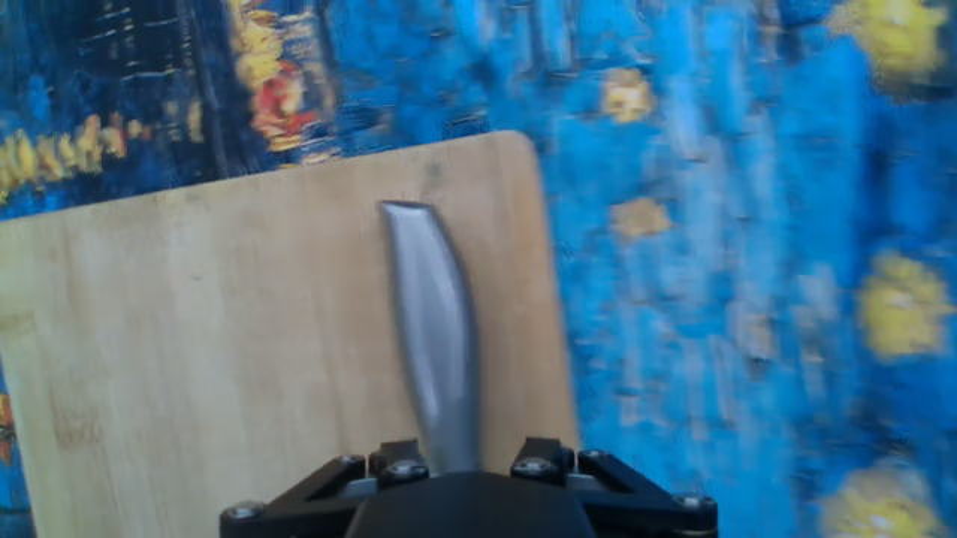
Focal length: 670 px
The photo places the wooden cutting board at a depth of 28.2cm.
